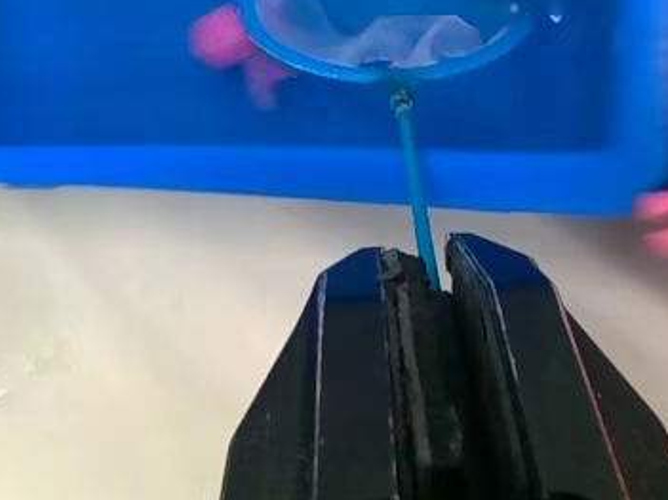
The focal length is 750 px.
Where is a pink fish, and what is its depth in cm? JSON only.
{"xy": [221, 42], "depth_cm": 20.6}
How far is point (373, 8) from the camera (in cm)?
19.2
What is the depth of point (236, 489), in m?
0.061
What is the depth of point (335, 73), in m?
0.157
